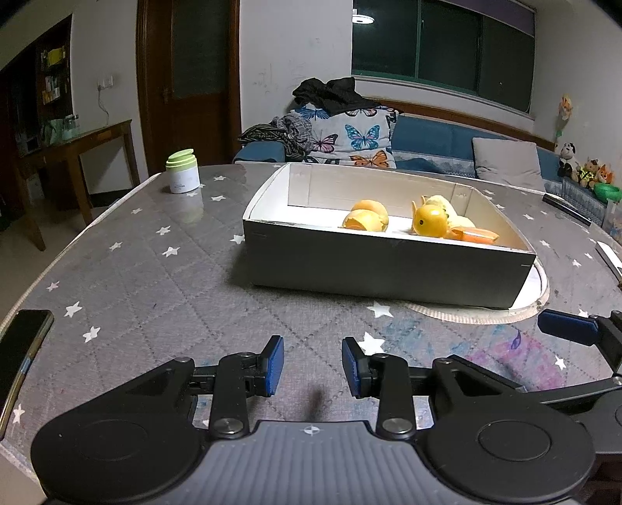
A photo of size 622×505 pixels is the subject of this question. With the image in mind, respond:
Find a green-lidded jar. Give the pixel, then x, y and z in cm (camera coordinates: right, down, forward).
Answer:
(182, 176), at (-25.0, -18.6, 49.1)

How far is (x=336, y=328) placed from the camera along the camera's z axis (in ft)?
0.801

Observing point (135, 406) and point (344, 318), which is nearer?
point (135, 406)

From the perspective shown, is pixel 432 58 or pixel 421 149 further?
pixel 432 58

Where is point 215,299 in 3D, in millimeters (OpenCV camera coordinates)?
(-95, 25, 268)

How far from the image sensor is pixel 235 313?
25.4 centimetres

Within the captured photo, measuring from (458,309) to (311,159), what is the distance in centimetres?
149.7

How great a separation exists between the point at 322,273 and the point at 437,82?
2906 millimetres

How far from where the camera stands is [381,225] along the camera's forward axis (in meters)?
0.299

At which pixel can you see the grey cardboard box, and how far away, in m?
(385, 268), 0.247 m

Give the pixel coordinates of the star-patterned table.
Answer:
(155,288)

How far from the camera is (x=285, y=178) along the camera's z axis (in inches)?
15.06

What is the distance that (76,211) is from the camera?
7.281 feet

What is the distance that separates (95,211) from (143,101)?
3.788ft

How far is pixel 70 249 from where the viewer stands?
13.58 inches

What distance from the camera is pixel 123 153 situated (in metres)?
1.960

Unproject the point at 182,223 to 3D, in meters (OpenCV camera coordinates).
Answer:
(-0.198, -0.076, 0.401)

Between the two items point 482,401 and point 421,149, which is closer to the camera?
point 482,401

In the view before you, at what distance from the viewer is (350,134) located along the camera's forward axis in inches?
61.53

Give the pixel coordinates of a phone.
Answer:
[20, 349]

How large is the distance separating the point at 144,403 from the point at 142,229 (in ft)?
1.333
